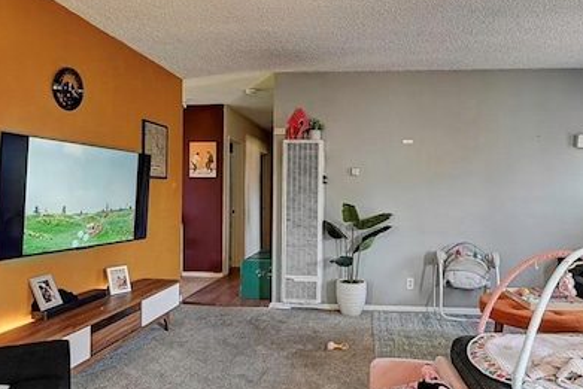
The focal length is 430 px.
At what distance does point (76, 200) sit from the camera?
2.86m

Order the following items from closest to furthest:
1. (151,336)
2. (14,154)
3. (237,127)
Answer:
(14,154) < (151,336) < (237,127)

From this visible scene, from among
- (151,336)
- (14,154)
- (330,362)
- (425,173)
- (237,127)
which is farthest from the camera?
(237,127)

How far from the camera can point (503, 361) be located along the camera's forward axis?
163cm

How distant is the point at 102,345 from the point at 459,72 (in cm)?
390

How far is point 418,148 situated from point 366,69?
3.14 feet

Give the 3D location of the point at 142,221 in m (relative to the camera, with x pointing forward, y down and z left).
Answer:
(3.60, 0.22, 1.21)

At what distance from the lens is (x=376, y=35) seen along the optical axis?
3249mm

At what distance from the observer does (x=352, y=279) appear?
171 inches

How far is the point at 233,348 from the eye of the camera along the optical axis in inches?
130

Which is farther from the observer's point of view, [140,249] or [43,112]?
[140,249]

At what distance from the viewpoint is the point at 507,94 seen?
415cm

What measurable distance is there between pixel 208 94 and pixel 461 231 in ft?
11.2

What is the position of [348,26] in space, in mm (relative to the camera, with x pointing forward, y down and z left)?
(3086, -1224, -421)

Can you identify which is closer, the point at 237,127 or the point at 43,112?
the point at 43,112

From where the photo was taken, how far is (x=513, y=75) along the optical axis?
4139 millimetres

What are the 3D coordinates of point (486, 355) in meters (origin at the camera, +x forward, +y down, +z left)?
(1.71, 0.66, -0.80)

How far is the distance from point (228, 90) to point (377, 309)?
10.00 feet

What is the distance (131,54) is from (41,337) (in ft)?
7.72

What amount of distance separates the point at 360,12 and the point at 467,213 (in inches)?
94.0

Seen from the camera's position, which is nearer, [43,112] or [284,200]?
[43,112]

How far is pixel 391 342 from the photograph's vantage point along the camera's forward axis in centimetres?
340

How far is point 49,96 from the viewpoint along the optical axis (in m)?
2.82
